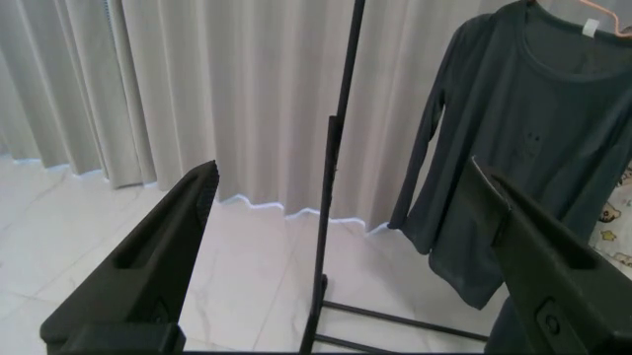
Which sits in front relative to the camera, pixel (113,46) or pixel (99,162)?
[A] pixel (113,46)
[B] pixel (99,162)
A
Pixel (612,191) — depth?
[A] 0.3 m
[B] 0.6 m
B
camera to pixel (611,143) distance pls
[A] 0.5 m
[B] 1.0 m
A
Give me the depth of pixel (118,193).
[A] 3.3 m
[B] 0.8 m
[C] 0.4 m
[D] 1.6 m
D
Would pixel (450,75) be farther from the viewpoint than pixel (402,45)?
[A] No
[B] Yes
A
